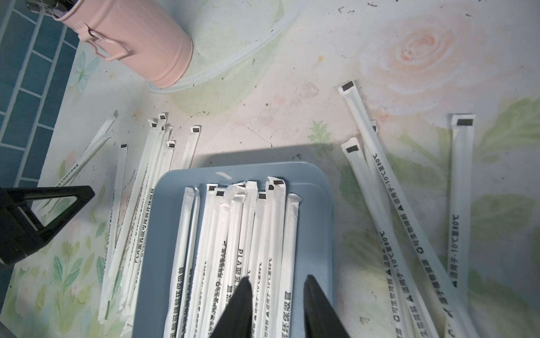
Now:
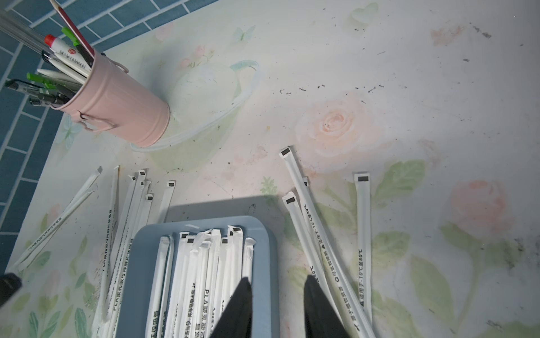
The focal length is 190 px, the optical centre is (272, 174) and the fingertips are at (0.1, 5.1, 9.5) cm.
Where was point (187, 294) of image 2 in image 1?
[217, 253]
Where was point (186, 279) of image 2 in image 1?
[215, 236]
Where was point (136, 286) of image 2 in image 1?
[158, 239]
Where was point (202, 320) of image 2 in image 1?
[235, 282]
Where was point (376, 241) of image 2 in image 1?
[478, 206]
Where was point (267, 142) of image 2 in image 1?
[318, 77]
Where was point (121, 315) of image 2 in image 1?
[143, 267]
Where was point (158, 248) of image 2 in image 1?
[182, 199]
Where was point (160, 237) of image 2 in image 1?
[184, 187]
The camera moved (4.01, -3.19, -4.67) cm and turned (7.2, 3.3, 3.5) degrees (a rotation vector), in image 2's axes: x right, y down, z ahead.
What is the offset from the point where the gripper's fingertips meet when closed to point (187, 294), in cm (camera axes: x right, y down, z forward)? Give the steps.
In image 1: (217, 253)
Lens distortion: small
With the camera's turn undone = (217, 253) rotated by (-7.2, -3.3, -3.5) degrees = (207, 288)
Shift in x = 207 - 187 = 20 px
Pixels from centre = 207 - 272 = -65 px
Depth = (focal length * move right - pixels from centre * move ahead) / shift = (190 * 4.01 - (-65) * (-4.67)) / 20 = (761.9 - 303.55) / 20 = 458.35 / 20 = 22.9 cm
Right of the camera: about -10.3 cm
Down from the camera: about 13.5 cm
Offset = (right, down, depth) - fingertips = (-10.3, 13.5, 22.9) - (0.1, 5.1, 9.5) = (-10.4, 8.4, 13.4) cm
Would the fingertips close on that exact spot? no
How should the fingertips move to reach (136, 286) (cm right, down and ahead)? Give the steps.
In image 1: (158, 239)
Lens distortion: small
With the camera's turn undone = (158, 239) rotated by (-7.2, -3.3, -3.5) degrees = (141, 278)
Shift in y = 278 - 286 = -8 px, too small to triangulate
Depth by eye: about 24.1 cm
Right of the camera: about -17.3 cm
Down from the camera: about 13.2 cm
Offset = (right, down, depth) - fingertips = (-17.3, 13.2, 24.1) - (0.1, 5.1, 9.5) = (-17.4, 8.1, 14.6) cm
Would the fingertips close on that exact spot? no
